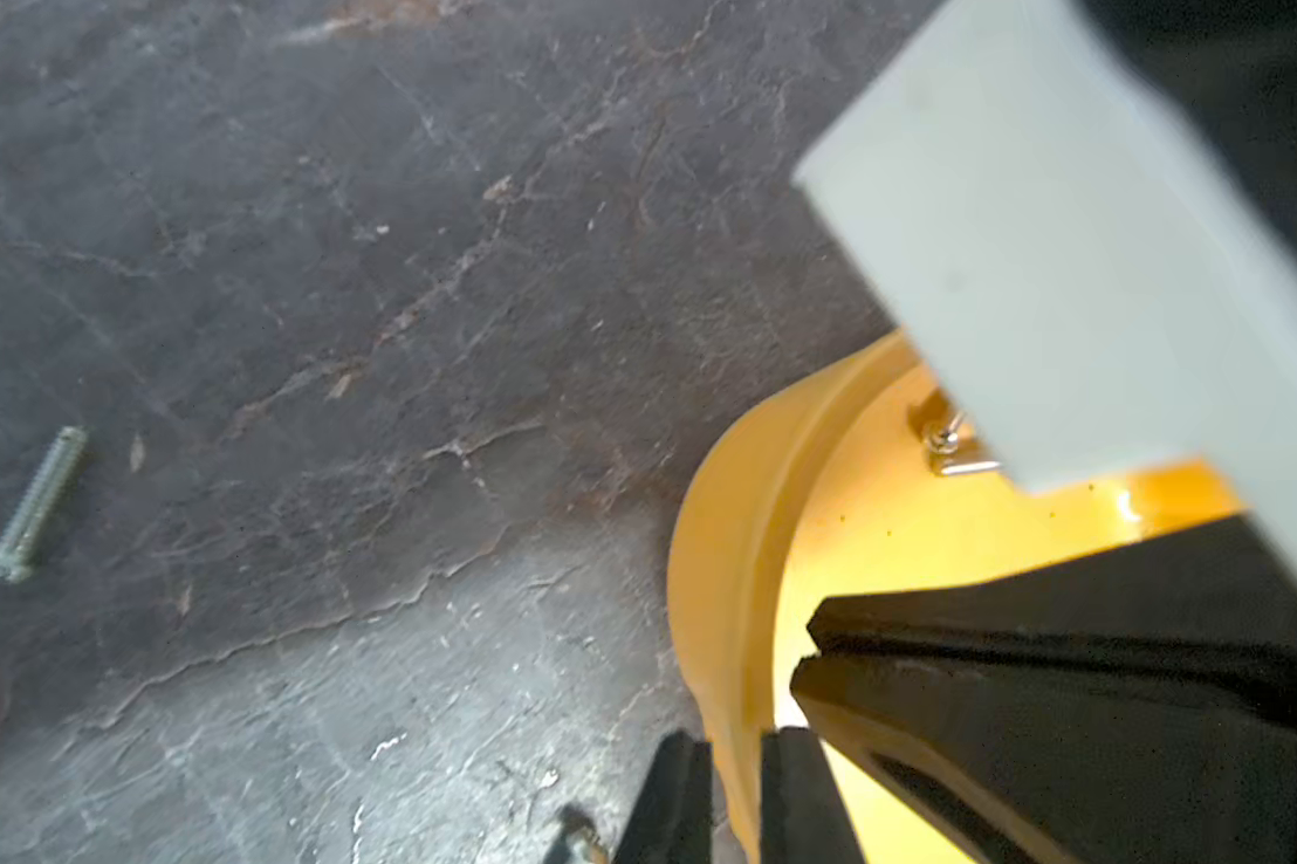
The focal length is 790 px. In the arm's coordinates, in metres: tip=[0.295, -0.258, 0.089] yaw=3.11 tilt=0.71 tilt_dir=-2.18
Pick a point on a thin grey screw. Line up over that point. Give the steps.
Thin grey screw: at (7, 566)
Where the gripper would land: (566, 639)
Gap right in the picture ~ -0.093 m
Gap up in the picture ~ 0.020 m
Picture right, in the arm's axes = (cos(yaw), sin(yaw)) = (cos(3.11), sin(3.11)) = (-1.000, 0.032)
Picture up, in the arm's axes = (-sin(yaw), cos(yaw)) = (-0.032, -1.000)
Move = gap right * picture right + gap up * picture up = -0.093 * (-1.000, 0.032) + 0.020 * (-0.032, -1.000) = (0.092, -0.023) m
New position = tip + move = (0.295, -0.258) + (0.092, -0.023) = (0.387, -0.281) m
Distance to move = sqrt(0.092**2 + (-0.023)**2) = 0.095 m
Lined up to begin with (within 0.02 m)? 0.095 >= 0.02, so no
